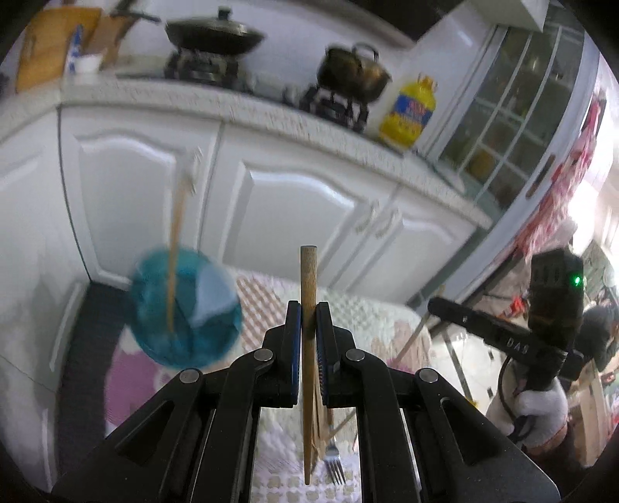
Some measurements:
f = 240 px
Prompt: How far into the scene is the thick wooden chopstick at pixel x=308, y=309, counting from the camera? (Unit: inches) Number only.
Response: 4.5

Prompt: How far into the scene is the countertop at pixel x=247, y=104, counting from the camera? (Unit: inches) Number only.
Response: 14.2

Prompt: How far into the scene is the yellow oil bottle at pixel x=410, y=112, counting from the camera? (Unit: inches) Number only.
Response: 31.0

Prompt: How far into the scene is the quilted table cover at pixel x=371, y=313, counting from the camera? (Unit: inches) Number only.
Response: 18.7

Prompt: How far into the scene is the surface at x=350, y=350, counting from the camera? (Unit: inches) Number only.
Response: 3.1

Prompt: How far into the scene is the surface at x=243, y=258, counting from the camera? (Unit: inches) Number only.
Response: 26.3

